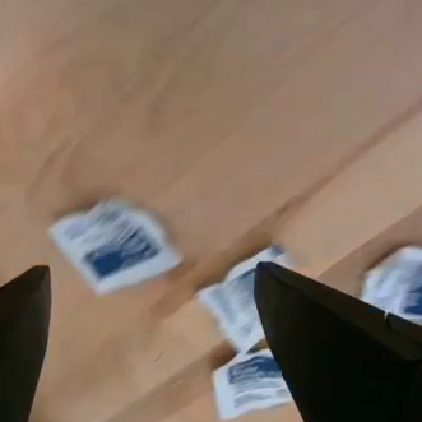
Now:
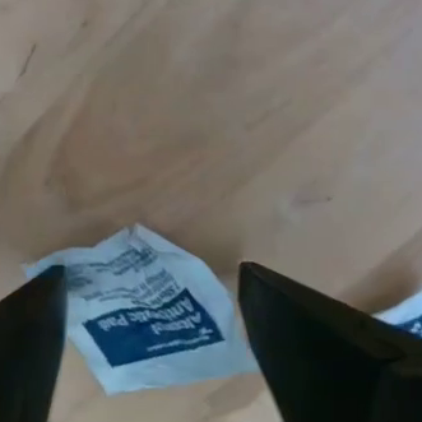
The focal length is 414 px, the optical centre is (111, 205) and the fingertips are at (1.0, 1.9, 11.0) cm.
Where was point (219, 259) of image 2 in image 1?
[159, 217]
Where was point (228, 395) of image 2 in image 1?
[166, 303]
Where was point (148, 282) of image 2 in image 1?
[117, 228]
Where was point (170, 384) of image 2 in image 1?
[130, 283]
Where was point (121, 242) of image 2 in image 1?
[103, 207]
